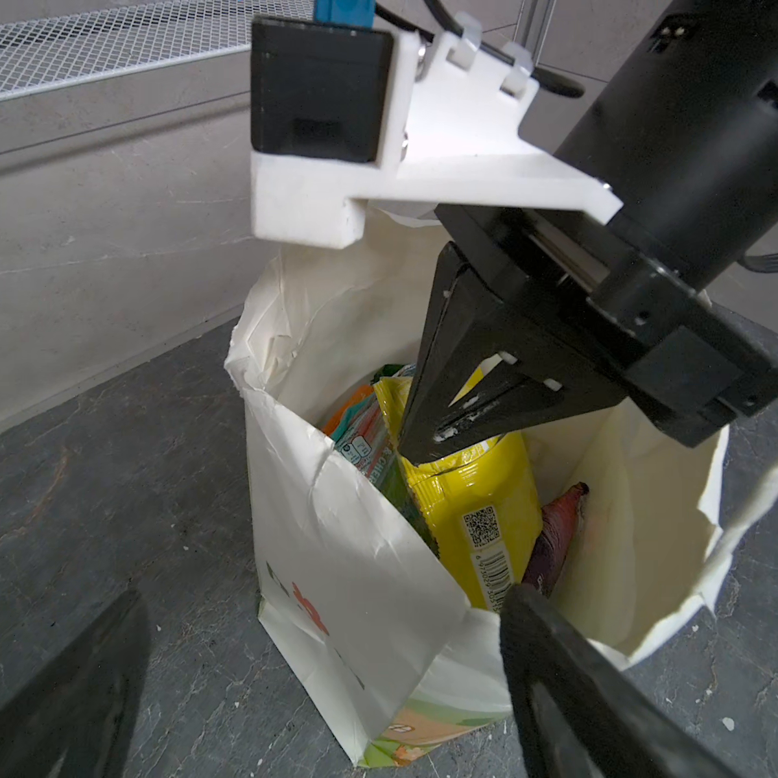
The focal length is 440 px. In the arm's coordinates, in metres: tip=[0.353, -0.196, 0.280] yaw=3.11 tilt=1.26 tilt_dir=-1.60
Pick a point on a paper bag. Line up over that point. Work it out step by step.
Paper bag: pixel (384, 641)
Going straight down, the gripper lands at: (328, 765)
Error right in the picture ≈ 0.020 m
Error up in the picture ≈ 0.014 m
Picture right, in the arm's axes = (cos(yaw), sin(yaw)) = (cos(3.11), sin(3.11)) = (-1.000, 0.032)
Picture up, in the arm's axes = (-sin(yaw), cos(yaw)) = (-0.032, -1.000)
Move = error right × picture right + error up × picture up = 0.020 × (-1.000, 0.032) + 0.014 × (-0.032, -1.000) = (-0.020, -0.013) m
Goal = tip + move = (0.353, -0.196) + (-0.020, -0.013) = (0.333, -0.209) m
Length of the move = √((-0.020)² + (-0.013)²) = 0.024 m
Already lined up (within 0.02 m)? 0.024 ≥ 0.02, so no
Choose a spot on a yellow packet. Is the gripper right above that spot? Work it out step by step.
Yellow packet: pixel (475, 493)
Going straight down, the gripper lands at: (328, 765)
Error right in the picture ≈ 0.071 m
Error up in the picture ≈ 0.077 m
Picture right, in the arm's axes = (cos(yaw), sin(yaw)) = (cos(3.11), sin(3.11)) = (-1.000, 0.032)
Picture up, in the arm's axes = (-sin(yaw), cos(yaw)) = (-0.032, -1.000)
Move = error right × picture right + error up × picture up = 0.071 × (-1.000, 0.032) + 0.077 × (-0.032, -1.000) = (-0.073, -0.075) m
Goal = tip + move = (0.353, -0.196) + (-0.073, -0.075) = (0.280, -0.271) m
Length of the move = √((-0.073)² + (-0.075)²) = 0.105 m
Lined up (within 0.02 m)? 0.105 ≥ 0.02, so no
